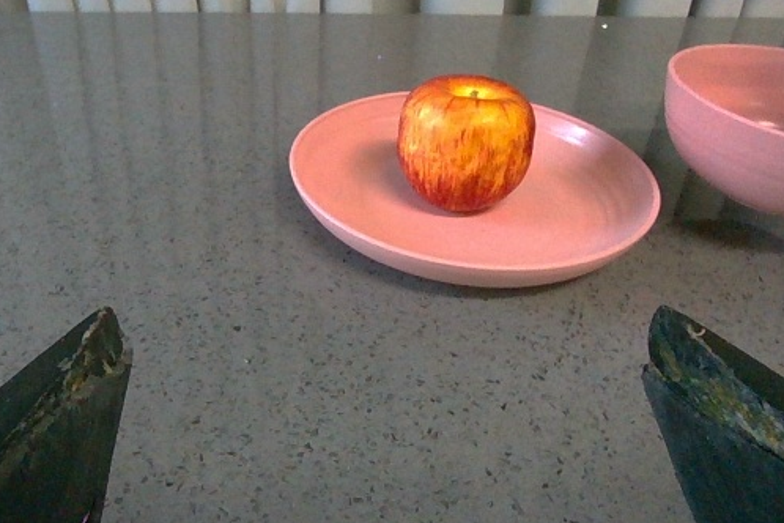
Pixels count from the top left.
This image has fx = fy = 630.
Quick check: fingertips to the apple, along the approach axis, how far in centimetres? A rough figure will do. Reply in plain English. Answer: Looks like 20cm.
How far left or right should I steer the arm to line up with the bowl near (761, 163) in centimetres? A rough figure will do. Reply in plain English. Answer: Best guess: 19cm to the right.
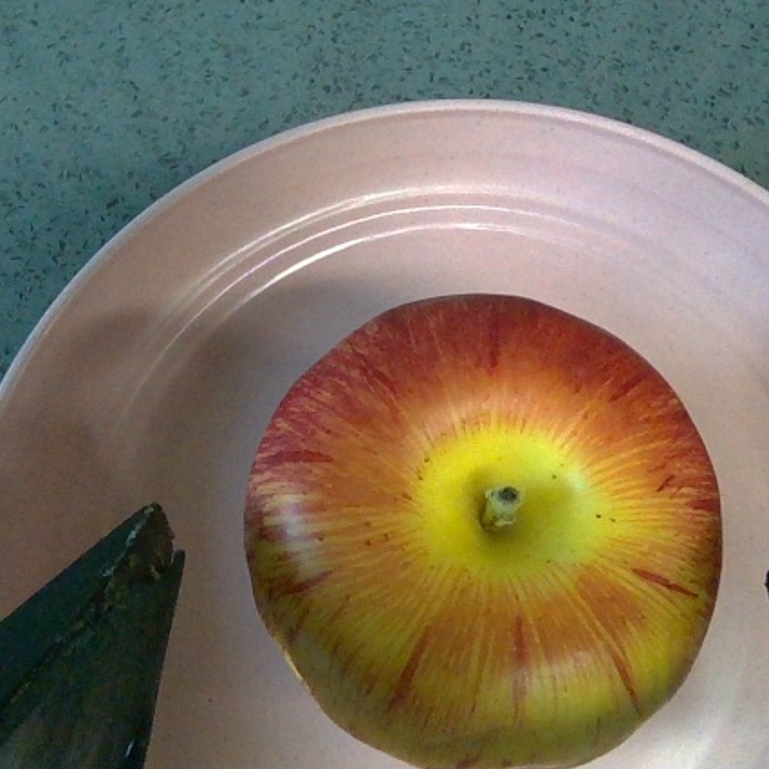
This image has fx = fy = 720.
Quick check: fingertips to the plate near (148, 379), along the approach axis, how far in centimetres? A rough figure will do. Reply in plain English. Answer: Looks like 6cm.
How far left or right should I steer the arm to line up with the plate in centimetres? A rough figure will do. Reply in plain English. Answer: Best guess: 6cm to the left.
